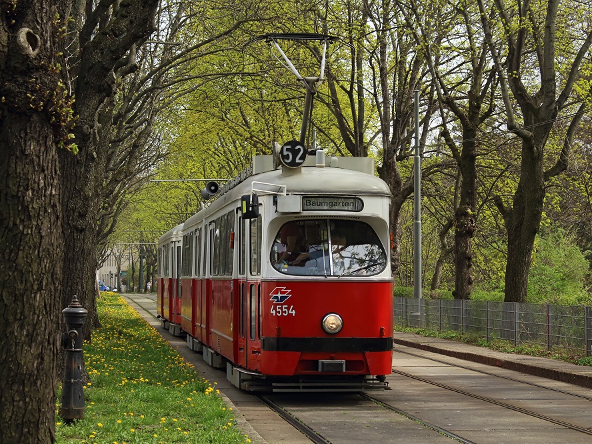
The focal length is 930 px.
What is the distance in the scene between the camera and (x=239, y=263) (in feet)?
47.0

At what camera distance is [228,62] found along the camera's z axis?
99.3ft

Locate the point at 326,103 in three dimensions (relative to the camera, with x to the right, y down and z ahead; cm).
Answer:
(111, -435, 3420)

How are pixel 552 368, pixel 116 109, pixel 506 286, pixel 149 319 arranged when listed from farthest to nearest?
pixel 149 319 > pixel 116 109 > pixel 506 286 > pixel 552 368

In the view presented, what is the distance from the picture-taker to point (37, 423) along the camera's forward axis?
6.64m

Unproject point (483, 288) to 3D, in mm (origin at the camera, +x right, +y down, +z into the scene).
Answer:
(8468, 2993, 42062)

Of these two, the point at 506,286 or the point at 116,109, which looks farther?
the point at 116,109

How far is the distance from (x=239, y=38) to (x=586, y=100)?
978cm

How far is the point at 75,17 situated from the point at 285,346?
8.29m

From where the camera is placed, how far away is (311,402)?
13.3m

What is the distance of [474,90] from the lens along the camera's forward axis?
1104 inches

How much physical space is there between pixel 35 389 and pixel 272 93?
95.2 ft

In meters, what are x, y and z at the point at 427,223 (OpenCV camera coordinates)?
(7.94, 0.06, 56.46)

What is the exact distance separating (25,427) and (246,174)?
9.06 m

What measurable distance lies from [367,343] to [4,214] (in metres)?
6.99

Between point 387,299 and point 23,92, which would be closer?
point 23,92

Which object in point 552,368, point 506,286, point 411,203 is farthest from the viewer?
point 411,203

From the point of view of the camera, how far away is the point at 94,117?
12.1m

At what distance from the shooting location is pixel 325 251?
13021mm

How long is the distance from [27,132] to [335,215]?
262 inches

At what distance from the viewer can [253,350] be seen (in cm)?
1324

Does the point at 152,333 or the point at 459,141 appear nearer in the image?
the point at 152,333

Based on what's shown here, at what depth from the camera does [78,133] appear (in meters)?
12.1
